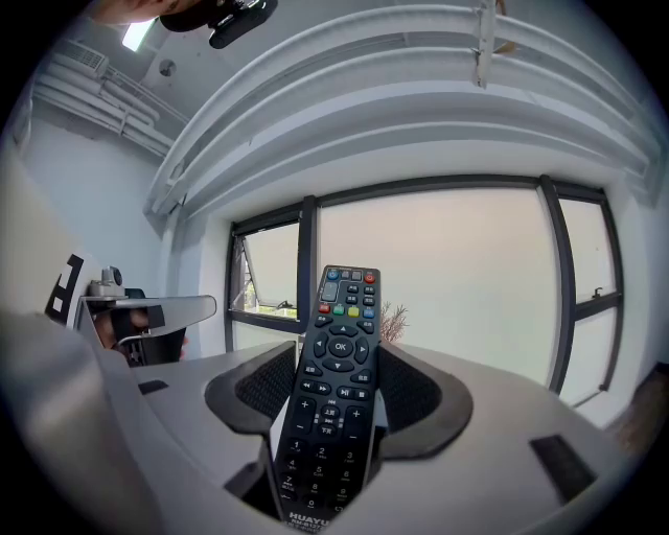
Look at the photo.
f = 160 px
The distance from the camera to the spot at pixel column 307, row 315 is 92.3 centimeters.
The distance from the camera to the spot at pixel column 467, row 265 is 70.8 centimeters.
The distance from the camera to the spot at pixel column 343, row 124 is 70.3 centimeters.
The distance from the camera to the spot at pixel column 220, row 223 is 126.6 centimeters.
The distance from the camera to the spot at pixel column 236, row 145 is 72.2 centimeters.
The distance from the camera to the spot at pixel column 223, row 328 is 122.6 centimeters.
